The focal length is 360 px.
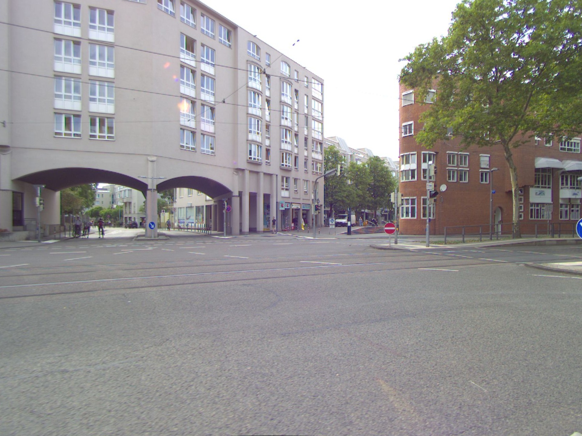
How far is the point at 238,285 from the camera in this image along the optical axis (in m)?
7.57

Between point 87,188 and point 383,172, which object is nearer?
point 87,188

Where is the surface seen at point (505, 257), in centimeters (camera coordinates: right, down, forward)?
(801, 141, 1375)

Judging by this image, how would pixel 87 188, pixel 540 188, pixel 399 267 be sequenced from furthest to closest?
1. pixel 87 188
2. pixel 540 188
3. pixel 399 267

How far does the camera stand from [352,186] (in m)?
61.6

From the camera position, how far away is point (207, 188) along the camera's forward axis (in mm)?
43420

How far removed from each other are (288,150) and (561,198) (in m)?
37.3

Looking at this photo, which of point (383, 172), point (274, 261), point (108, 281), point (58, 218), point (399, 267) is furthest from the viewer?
point (383, 172)

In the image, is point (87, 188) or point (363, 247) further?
point (87, 188)

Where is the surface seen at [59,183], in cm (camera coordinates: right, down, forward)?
(-2340, -335, 3518)

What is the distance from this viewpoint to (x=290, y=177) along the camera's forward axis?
146 feet

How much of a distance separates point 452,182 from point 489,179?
19.3 ft

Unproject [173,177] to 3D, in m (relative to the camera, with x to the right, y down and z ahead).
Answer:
(-11.37, -3.72, 34.06)

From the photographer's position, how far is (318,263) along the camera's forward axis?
462 inches

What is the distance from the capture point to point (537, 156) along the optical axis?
151ft

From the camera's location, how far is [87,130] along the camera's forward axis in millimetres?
26931

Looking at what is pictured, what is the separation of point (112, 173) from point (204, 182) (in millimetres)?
9816

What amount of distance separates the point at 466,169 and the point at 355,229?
14.6 metres

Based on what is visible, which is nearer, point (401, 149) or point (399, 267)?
point (399, 267)

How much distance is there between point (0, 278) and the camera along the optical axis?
27.5ft

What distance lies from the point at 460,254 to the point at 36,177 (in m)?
31.6

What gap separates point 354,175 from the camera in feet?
230

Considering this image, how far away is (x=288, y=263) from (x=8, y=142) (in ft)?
83.0
